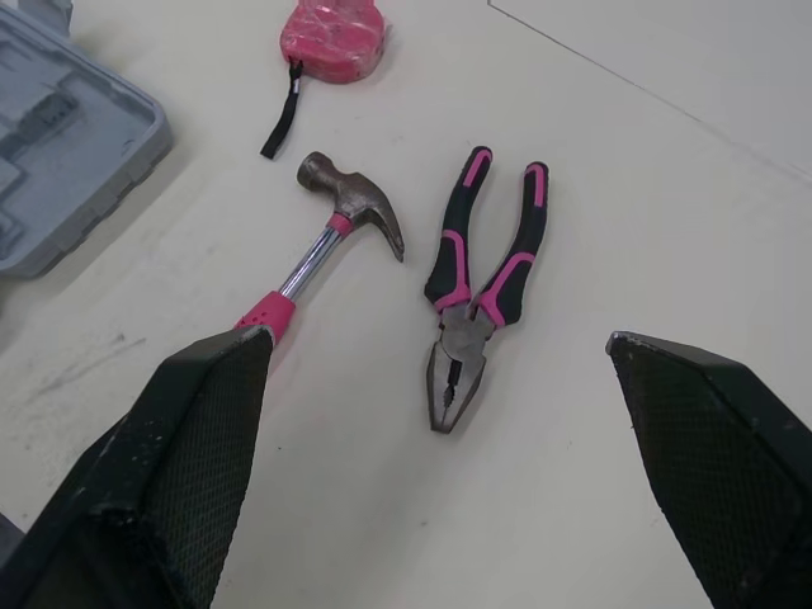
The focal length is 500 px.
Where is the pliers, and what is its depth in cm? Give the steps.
Location: (470, 320)
Endpoints: (428, 280), (522, 306)
Size in pixels = sqrt((522 - 428)^2 + (306 - 280)^2) = 98 px
Actual size: about 4.7 cm
Depth = focal length * actual size / size in pixels = 500 * 4.7 / 98 = 24.0 cm
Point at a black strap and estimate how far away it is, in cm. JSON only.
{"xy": [281, 132], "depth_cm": 27.3}
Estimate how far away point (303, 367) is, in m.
0.235
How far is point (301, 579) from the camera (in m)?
0.205
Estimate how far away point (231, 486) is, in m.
0.078
